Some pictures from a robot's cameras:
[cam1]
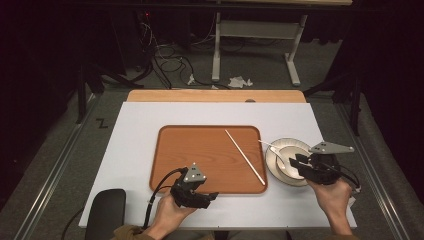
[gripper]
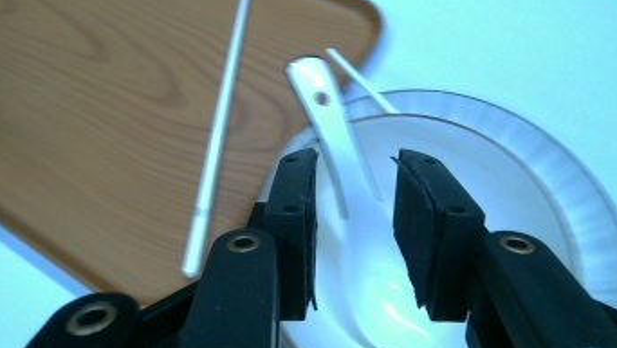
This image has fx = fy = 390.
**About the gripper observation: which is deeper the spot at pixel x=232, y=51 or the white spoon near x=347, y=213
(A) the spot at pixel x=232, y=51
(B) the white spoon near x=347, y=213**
A

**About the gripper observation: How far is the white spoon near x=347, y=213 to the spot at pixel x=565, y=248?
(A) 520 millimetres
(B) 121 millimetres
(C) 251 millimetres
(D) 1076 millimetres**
B

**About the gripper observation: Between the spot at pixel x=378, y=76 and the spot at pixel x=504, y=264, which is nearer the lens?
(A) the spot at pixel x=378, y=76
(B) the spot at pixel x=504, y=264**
B

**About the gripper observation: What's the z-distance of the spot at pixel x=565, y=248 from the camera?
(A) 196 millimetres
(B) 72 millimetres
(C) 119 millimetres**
A

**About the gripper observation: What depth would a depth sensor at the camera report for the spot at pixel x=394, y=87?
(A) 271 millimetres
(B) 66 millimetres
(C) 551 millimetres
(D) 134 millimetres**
A

